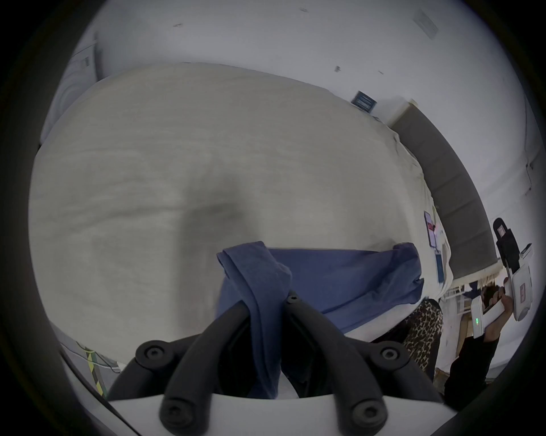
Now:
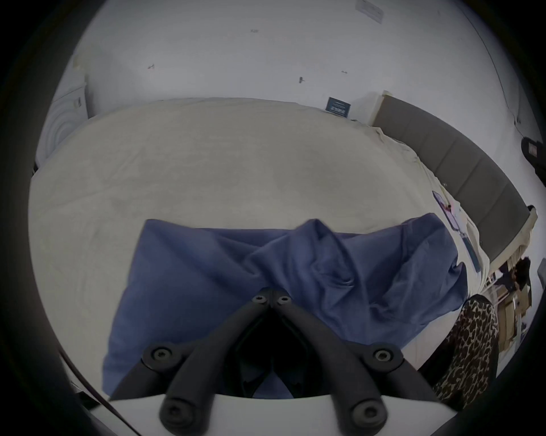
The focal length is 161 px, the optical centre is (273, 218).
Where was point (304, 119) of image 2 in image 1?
[339, 123]
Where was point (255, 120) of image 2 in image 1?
[305, 126]
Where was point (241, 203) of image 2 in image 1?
[315, 229]
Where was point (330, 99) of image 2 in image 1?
[359, 92]
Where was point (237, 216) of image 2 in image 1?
[314, 238]
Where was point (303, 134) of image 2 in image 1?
[342, 150]
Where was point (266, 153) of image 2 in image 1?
[322, 178]
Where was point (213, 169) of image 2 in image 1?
[293, 195]
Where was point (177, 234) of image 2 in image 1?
[290, 255]
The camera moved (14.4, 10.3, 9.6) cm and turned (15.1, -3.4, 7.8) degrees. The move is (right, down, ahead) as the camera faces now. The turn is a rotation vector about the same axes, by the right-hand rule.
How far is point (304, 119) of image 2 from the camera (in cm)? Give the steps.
In image 1: (339, 123)
Lens distortion: too large to triangulate
Estimated depth ≈ 52.1 cm
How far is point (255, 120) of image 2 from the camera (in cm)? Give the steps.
In image 1: (305, 126)
Lens distortion: too large to triangulate
Estimated depth ≈ 40.1 cm
